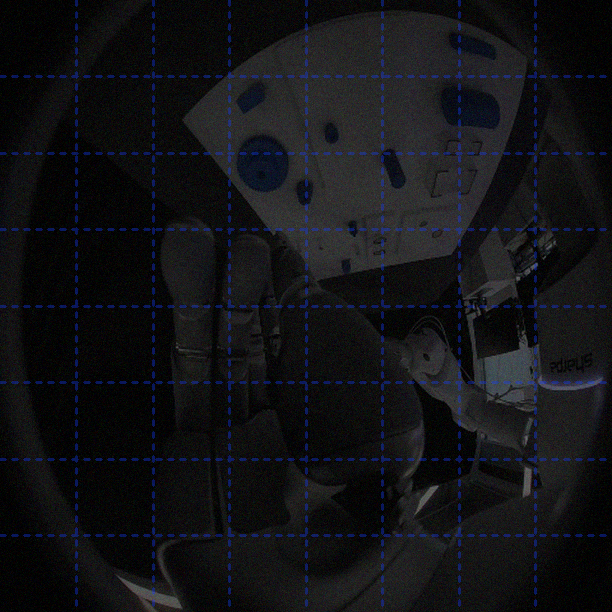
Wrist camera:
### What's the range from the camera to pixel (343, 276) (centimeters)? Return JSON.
{"estimate_cm": 43.9}

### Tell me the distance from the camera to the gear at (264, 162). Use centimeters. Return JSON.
{"estimate_cm": 15.9}

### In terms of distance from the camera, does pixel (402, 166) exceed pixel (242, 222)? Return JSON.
{"estimate": false}

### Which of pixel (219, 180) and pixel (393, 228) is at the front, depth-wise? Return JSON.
{"estimate": "pixel (219, 180)"}

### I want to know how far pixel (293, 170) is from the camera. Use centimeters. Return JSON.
{"estimate_cm": 19.0}

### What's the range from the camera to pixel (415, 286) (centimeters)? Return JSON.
{"estimate_cm": 48.8}

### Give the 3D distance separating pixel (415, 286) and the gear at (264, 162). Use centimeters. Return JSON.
{"estimate_cm": 53.0}

